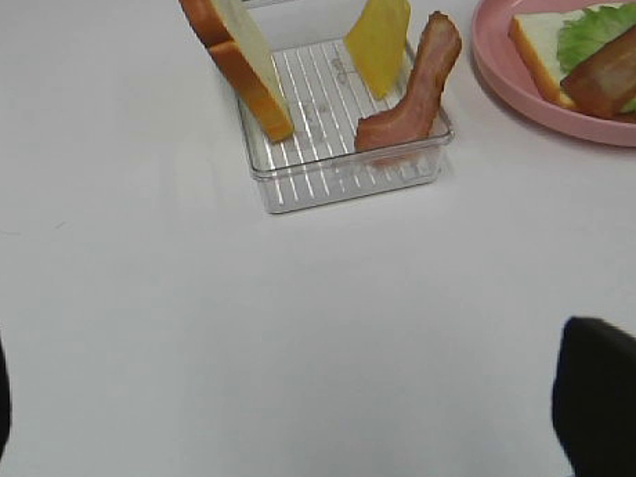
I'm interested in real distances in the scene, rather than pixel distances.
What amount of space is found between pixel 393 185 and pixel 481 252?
0.07 m

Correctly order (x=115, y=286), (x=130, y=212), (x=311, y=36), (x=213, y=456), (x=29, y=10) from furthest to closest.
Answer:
(x=29, y=10) → (x=311, y=36) → (x=130, y=212) → (x=115, y=286) → (x=213, y=456)

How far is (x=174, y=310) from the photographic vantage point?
0.42 m

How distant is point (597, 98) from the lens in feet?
1.55

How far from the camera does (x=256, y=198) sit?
0.47 m

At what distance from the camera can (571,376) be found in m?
0.12

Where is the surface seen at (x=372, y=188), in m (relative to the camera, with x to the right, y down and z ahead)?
(0.037, -0.034, 0.463)

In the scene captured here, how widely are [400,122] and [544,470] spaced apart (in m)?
0.23

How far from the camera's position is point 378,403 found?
382 millimetres

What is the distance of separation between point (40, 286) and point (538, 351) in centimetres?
30.5

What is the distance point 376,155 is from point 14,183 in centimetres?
26.4

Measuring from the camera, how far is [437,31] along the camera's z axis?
0.43m

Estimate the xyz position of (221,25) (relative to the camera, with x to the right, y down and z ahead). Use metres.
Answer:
(-0.059, -0.132, 0.411)

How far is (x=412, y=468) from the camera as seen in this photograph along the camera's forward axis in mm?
362

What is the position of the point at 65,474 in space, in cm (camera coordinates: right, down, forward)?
(-13.3, 12.4, 36.4)

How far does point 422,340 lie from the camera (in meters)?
0.40

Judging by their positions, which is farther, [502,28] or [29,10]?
[29,10]

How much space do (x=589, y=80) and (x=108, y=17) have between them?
41.0cm

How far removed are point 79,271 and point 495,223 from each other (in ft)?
0.89

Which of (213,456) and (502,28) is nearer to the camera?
(213,456)

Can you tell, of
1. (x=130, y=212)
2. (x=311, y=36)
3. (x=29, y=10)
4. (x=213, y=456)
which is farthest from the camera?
(x=29, y=10)

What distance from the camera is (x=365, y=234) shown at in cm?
45.0

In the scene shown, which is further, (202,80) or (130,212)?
(202,80)
